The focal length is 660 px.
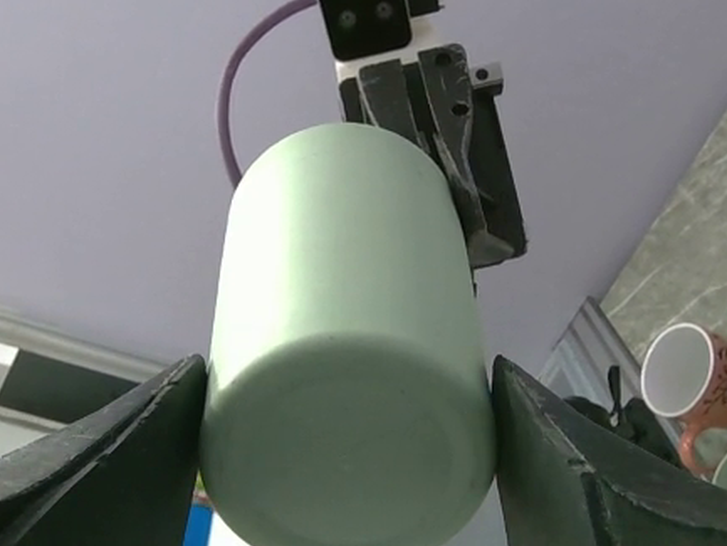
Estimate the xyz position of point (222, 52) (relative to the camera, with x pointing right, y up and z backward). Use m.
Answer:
(-0.154, 0.240, -0.724)

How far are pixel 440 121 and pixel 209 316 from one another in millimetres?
648

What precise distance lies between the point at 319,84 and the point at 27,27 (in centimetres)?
31.5

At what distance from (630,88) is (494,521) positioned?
0.609 m

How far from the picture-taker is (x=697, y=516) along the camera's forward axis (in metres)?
0.061

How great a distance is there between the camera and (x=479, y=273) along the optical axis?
86.3cm

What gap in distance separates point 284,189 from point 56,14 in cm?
66.5

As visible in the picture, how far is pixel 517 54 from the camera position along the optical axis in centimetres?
73.9

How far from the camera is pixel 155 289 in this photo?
33.49 inches

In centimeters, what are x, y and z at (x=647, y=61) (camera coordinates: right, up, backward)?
(32.2, 24.0, -74.6)

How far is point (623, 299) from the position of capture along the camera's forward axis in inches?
32.39

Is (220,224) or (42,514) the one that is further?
(220,224)

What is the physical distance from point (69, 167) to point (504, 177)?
0.629 m

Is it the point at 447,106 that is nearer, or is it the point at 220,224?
the point at 447,106

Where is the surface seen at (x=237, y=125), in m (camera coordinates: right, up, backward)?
(-0.144, 0.169, -0.761)

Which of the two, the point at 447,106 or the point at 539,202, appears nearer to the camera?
the point at 447,106

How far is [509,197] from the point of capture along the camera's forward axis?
0.300 metres

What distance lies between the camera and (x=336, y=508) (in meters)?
0.130

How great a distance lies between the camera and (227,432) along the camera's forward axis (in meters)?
0.123

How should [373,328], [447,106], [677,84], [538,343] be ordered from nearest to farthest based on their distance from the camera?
[373,328]
[447,106]
[677,84]
[538,343]

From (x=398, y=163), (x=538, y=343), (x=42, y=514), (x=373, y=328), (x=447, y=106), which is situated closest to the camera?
(x=42, y=514)

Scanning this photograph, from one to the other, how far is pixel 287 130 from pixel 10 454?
0.703 m

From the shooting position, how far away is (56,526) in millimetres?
78
